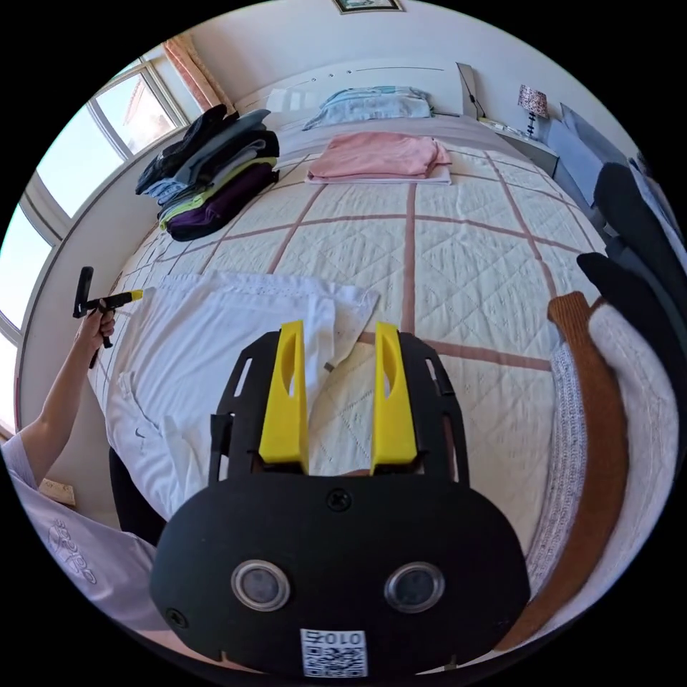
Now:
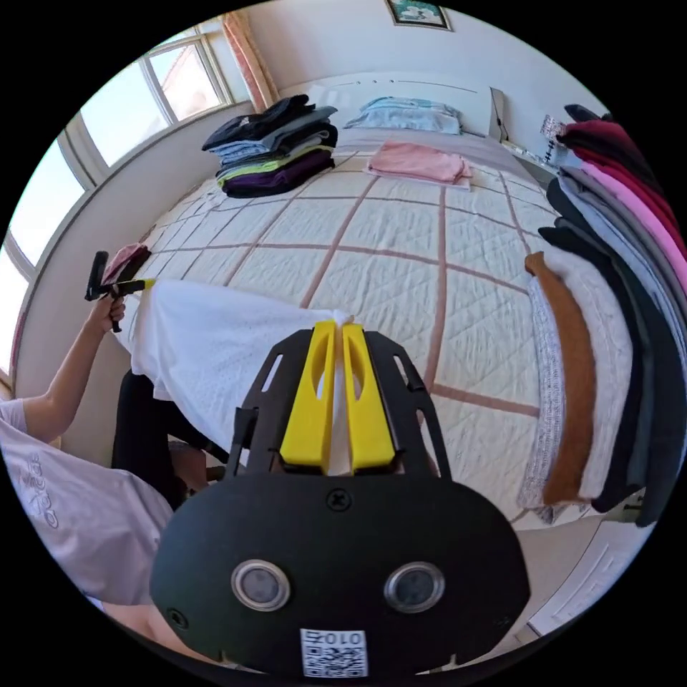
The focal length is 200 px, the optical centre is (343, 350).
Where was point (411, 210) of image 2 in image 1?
[361, 233]
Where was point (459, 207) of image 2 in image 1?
[436, 213]
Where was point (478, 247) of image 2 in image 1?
[470, 288]
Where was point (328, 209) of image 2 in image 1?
[253, 251]
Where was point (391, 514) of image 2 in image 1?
on the gripper
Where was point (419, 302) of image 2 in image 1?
[359, 434]
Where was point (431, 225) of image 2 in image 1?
[391, 257]
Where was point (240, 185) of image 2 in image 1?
[179, 226]
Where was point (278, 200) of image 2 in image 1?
[208, 244]
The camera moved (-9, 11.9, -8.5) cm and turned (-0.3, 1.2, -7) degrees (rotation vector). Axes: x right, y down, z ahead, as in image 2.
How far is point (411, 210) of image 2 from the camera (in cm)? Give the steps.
Match in image 1: (361, 233)
Lens distortion: too large to triangulate
Depth by eye: about 30.4 cm
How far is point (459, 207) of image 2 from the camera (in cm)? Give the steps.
Match in image 1: (436, 213)
Lens distortion: too large to triangulate
Depth by eye: about 29.5 cm
